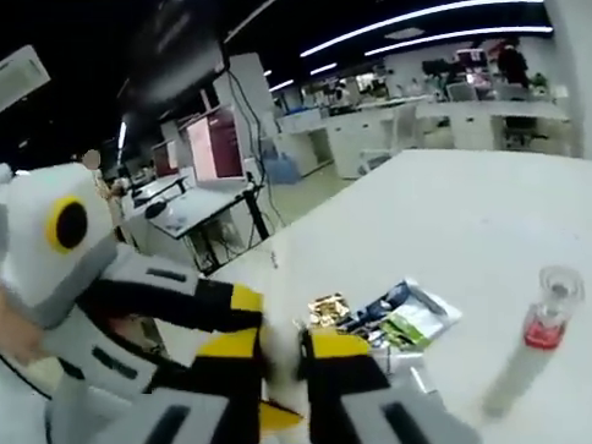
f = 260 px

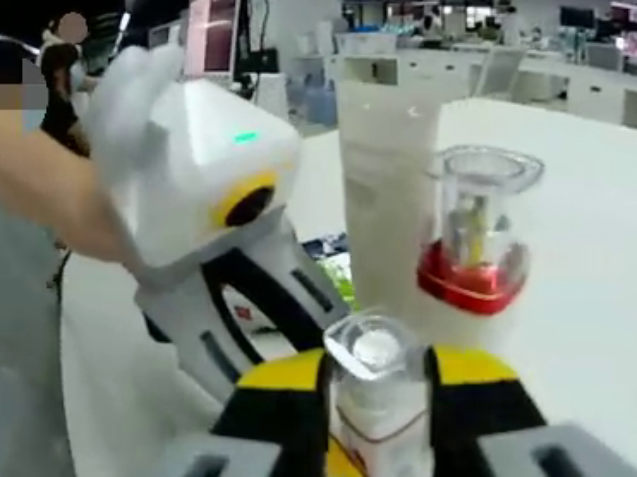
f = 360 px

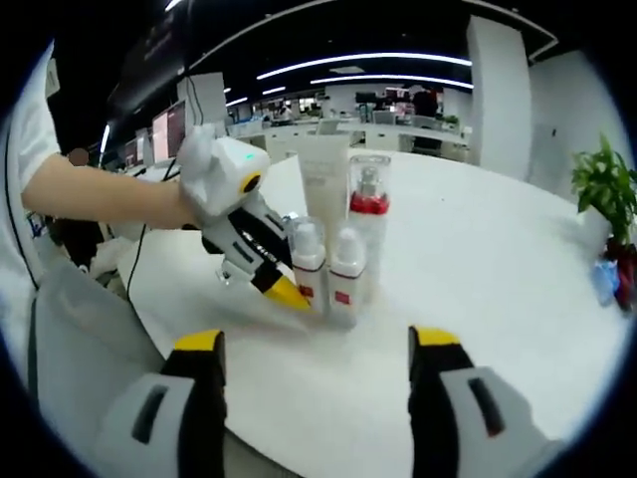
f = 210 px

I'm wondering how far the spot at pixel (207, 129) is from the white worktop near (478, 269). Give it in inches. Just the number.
15.5
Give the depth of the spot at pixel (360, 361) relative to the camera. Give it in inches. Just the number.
7.2
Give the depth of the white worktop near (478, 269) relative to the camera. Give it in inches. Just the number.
10.2
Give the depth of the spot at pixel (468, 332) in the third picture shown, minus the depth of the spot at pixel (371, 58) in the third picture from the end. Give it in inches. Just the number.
-175.2
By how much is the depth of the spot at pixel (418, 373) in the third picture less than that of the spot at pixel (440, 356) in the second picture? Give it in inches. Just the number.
1.1
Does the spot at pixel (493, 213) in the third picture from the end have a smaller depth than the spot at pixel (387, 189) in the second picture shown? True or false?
False
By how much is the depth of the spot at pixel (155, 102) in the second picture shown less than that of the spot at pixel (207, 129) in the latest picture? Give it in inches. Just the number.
1.3
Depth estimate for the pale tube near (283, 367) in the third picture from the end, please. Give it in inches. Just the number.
3.7
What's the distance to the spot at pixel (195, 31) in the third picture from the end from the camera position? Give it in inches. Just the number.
16.8
